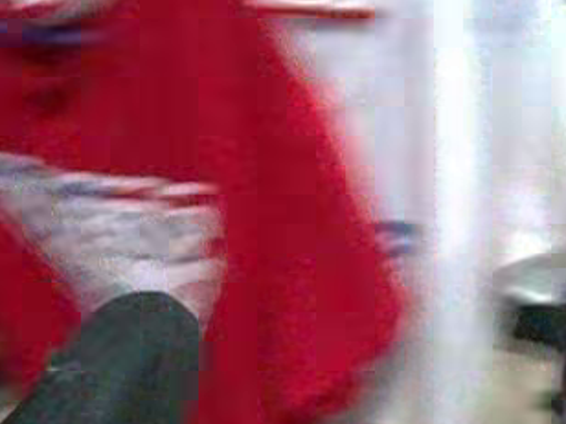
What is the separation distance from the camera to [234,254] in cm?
45.7

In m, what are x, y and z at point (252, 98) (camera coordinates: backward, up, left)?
(-0.413, 0.061, 0.016)

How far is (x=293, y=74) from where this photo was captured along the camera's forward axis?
394 millimetres

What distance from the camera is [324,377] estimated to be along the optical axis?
44.0cm

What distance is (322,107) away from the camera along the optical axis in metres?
0.395

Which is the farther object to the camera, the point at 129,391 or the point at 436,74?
the point at 436,74

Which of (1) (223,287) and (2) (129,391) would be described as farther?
(1) (223,287)

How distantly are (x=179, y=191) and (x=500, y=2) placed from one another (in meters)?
0.220

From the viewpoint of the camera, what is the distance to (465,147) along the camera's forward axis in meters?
0.474

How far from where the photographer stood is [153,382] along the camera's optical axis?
0.262 ft

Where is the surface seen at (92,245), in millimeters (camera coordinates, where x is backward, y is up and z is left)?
(-512, -23, 127)

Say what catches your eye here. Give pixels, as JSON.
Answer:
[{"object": "hanging red shirt", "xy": [188, 155]}]

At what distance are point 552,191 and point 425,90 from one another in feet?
0.336

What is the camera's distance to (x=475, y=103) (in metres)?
0.463

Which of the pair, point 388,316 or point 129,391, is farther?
point 388,316

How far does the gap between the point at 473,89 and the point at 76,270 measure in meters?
0.293

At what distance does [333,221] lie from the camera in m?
0.415

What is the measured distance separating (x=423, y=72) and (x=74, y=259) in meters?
0.266
